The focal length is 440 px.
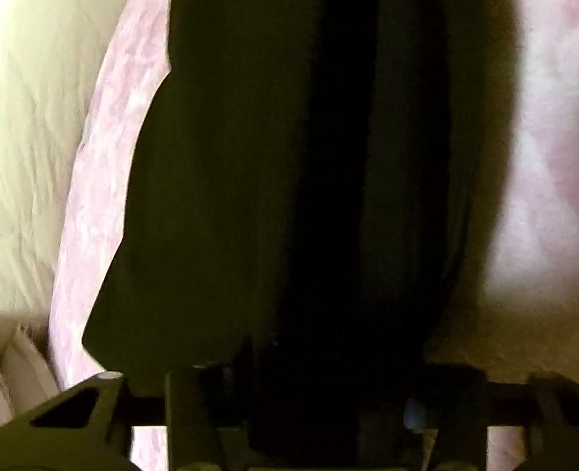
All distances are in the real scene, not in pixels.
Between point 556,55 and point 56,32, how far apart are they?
771 mm

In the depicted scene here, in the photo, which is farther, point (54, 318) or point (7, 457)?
point (54, 318)

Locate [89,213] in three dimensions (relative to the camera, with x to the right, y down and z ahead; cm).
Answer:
(-28.6, -3.3, 57.9)

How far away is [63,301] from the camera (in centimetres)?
68.5

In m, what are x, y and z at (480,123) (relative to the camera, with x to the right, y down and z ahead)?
(0.061, -0.037, 0.129)

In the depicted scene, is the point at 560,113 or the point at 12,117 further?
the point at 12,117

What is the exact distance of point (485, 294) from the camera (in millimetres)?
123

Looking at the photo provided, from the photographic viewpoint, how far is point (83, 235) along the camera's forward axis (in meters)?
0.600

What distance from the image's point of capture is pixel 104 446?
0.065 m

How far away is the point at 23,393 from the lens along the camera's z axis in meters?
0.646

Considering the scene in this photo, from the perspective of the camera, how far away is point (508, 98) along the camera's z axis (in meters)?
0.122

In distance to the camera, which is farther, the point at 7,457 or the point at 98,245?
the point at 98,245

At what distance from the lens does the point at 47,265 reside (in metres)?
0.765

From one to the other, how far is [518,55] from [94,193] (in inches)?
22.43

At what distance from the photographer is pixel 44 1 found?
0.599 meters

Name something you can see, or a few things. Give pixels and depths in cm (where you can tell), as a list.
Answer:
- white quilted cover [26, 119]: 65.8 cm
- black garment [278, 149]

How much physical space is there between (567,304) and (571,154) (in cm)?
4.3
